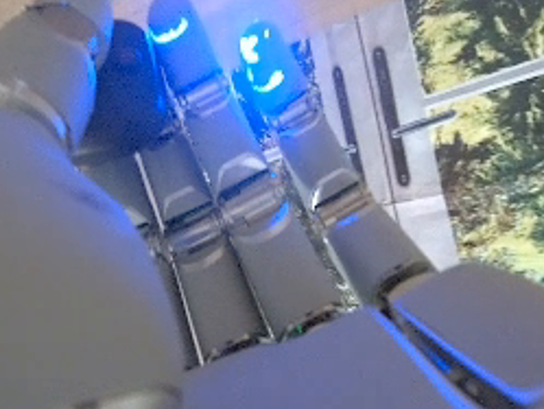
Q1. What is the true 3D distance from point (435, 84) to point (392, 143)? Report lengths in inches.
A1. 2.4 inches

Q2. Report the point-to-point distance between point (374, 51) and point (527, 160). Report lengths in inches.
A2. 6.4 inches

Q3. Is it more than 8.1 inches from the camera to point (527, 160)?
A3. yes

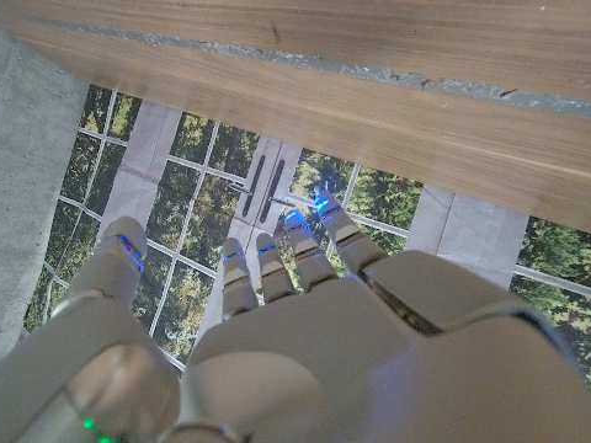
Q4. What is the true 3D distance from point (579, 350) to point (291, 207)? Report lengths in inches.
A4. 18.0 inches

Q5. Report the point-to-point distance between point (374, 147) and point (443, 137). Report lengths in inches.
A5. 4.3 inches

Q6. Is it more than 8.6 inches from the camera to point (314, 108)?
A6. yes

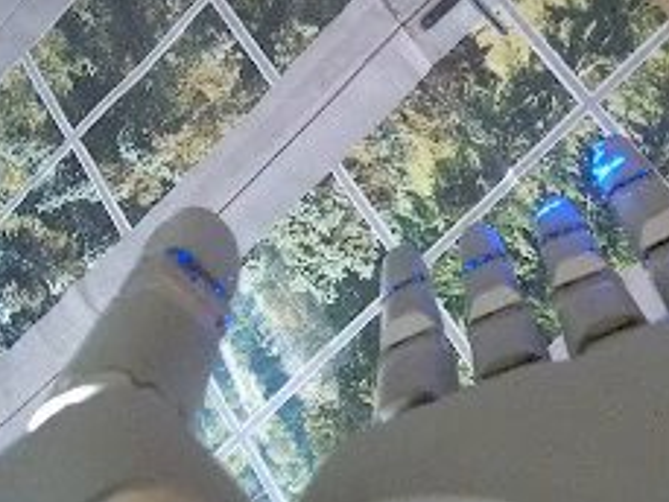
Q7. What is the true 3D distance from point (45, 375) to point (328, 264)? Report lengths in inches.
A7. 11.8 inches

Q8. Report the point-to-point distance between point (422, 109) and point (27, 357). Report lengths in inches.
A8. 17.2 inches

Q9. Is it more than 10 inches from the camera to point (27, 357)?
A9. yes

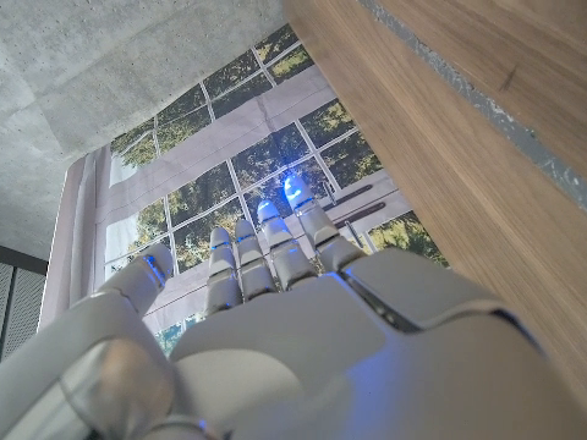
Q10. What is the true 3D distance from point (542, 102) to point (36, 180)? Report lengths in inches.
A10. 53.8 inches

Q11. Report the point-to-point distance between point (533, 141) and point (389, 148). Report lengths in inches.
A11. 10.7 inches

Q12. Is it more than 20 inches from the camera to point (542, 102)?
A12. no

